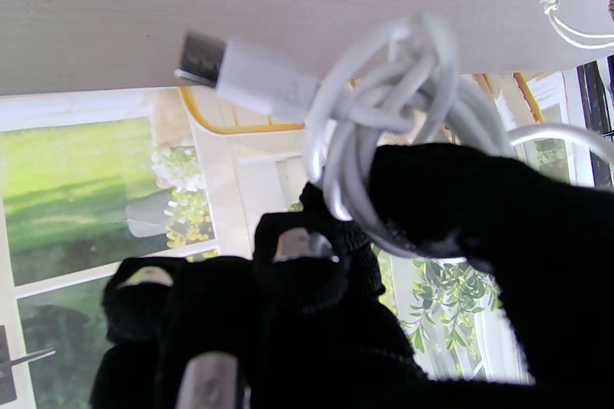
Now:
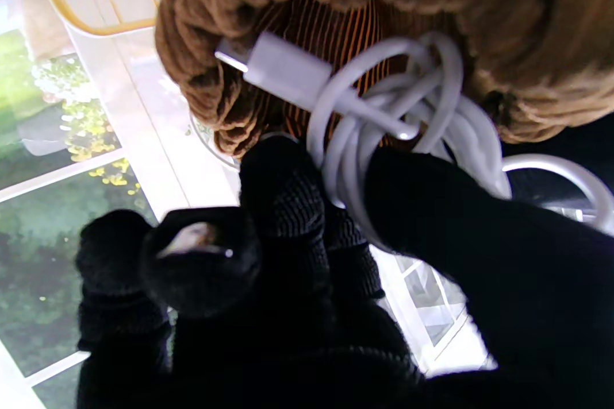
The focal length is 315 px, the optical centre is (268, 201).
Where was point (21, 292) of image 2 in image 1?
[82, 386]
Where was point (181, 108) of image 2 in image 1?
[272, 207]
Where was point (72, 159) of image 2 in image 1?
[168, 245]
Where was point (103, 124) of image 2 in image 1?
[203, 214]
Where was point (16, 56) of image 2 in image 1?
[140, 140]
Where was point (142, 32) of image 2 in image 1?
[253, 136]
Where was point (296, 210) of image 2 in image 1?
moved
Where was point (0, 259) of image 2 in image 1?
[71, 344]
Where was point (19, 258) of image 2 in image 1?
[91, 345]
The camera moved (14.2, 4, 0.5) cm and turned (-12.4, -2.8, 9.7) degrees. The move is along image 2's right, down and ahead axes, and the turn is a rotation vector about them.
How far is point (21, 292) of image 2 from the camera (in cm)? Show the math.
In image 1: (82, 386)
Lens distortion: small
With the camera's turn undone = (82, 386) rotated by (12.4, 2.8, -9.7) degrees = (143, 324)
Shift in x = 143 - 21 = 122 px
Pixels from centre = 143 - 268 = -125 px
Depth = (focal length * move right - pixels from centre * move ahead) / shift = (315 * 14.2 - (-125) * 0.5) / 122 = (4473 - (-62.5)) / 122 = 4535.5 / 122 = 37.2 cm
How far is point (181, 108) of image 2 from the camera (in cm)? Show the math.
In image 1: (272, 207)
Lens distortion: small
With the camera's turn undone = (272, 207) rotated by (12.4, 2.8, -9.7) degrees = (283, 136)
Shift in x = 283 - 181 = 102 px
Pixels from centre = 283 - 268 = 15 px
Depth = (focal length * move right - pixels from centre * move ahead) / shift = (315 * 14.2 - 15 * 0.5) / 102 = (4473 - 7.5) / 102 = 4465.5 / 102 = 43.8 cm
